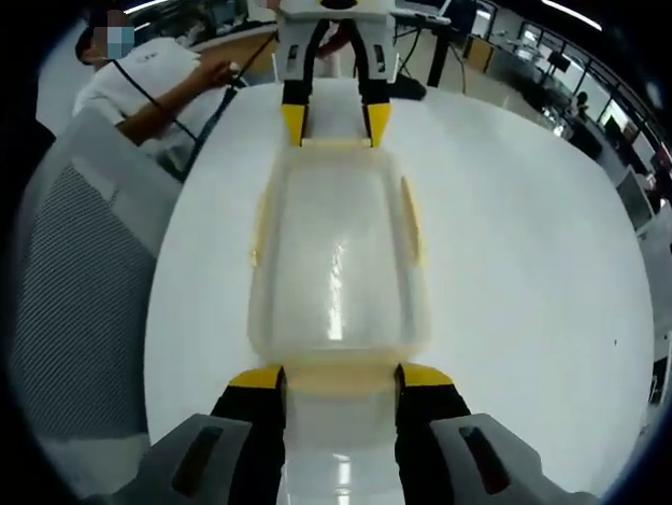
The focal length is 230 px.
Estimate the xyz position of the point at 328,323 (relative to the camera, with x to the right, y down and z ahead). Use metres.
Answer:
(-0.005, 0.048, 0.149)

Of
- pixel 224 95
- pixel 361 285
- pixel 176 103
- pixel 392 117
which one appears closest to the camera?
pixel 361 285

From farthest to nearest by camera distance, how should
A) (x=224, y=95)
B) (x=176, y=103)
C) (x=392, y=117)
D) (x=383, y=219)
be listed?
(x=224, y=95)
(x=176, y=103)
(x=392, y=117)
(x=383, y=219)

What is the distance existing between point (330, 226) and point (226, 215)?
3.80 inches

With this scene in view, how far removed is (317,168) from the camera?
206 millimetres

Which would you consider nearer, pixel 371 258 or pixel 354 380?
pixel 354 380

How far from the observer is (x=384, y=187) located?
0.20 m

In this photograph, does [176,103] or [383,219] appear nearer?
[383,219]

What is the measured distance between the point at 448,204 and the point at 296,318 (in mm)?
168

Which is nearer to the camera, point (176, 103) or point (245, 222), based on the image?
point (245, 222)

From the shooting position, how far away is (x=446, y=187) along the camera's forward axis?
0.20m

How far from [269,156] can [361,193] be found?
4.31 inches

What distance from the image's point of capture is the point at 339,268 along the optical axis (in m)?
0.17

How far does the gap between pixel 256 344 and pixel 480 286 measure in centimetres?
17.9

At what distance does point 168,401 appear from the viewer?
0.385 ft

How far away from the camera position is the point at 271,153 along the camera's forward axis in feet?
0.73

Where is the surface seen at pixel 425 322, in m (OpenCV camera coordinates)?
(0.063, 0.049, 0.148)

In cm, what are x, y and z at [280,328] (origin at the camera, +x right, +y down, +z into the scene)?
(-3.8, 5.2, 14.7)

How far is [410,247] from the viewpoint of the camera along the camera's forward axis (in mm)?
164

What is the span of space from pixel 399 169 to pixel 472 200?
8.2 centimetres

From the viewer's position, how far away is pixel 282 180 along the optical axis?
202mm

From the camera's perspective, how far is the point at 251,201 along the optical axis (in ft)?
0.64

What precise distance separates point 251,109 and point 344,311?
31.2 centimetres
